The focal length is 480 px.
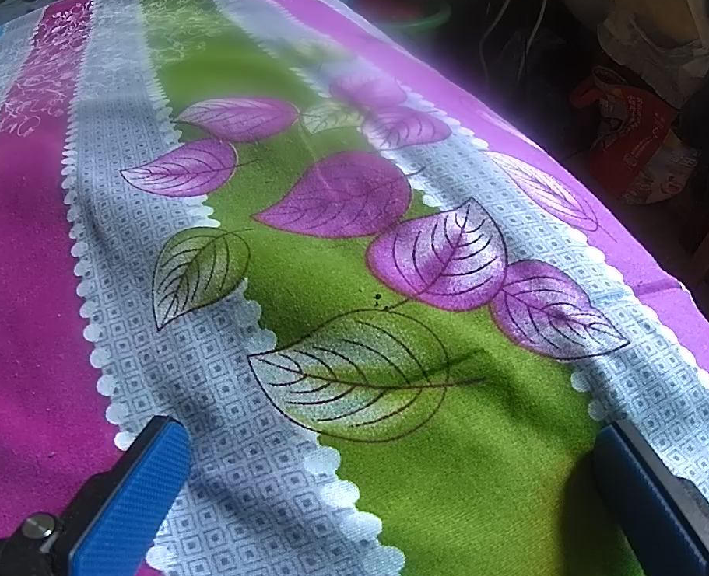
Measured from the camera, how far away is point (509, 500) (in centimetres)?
8.9

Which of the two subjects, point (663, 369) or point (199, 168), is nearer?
point (663, 369)

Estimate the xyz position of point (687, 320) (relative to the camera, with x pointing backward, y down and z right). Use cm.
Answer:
(-12.1, 0.9, 10.1)

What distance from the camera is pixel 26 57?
0.948 ft

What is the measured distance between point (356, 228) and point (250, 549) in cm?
8.8

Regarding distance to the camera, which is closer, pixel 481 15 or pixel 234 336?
pixel 234 336

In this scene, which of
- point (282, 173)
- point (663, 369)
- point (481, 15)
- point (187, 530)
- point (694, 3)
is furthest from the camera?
point (481, 15)

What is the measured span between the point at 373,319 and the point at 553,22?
103.8 centimetres

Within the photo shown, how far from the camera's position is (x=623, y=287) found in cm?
12.4

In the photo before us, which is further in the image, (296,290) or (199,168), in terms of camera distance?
(199,168)

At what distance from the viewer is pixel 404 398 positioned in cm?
10.4

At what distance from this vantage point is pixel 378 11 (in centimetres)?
78.9

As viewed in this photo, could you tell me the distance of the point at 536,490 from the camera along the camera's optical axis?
89 mm

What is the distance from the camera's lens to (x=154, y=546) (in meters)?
0.083

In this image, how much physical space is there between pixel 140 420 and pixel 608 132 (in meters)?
1.020

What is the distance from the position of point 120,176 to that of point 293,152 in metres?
0.064

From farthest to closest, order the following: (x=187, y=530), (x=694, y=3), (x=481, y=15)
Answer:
(x=481, y=15), (x=694, y=3), (x=187, y=530)

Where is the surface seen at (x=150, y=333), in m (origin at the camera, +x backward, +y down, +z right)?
(-0.116, 0.011, -0.053)

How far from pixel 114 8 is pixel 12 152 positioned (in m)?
0.249

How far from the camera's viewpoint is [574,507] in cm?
8.6

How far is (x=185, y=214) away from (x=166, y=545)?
96 millimetres

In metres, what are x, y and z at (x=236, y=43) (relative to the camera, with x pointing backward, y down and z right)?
(-0.243, -0.138, -0.068)

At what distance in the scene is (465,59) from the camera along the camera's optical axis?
883 mm
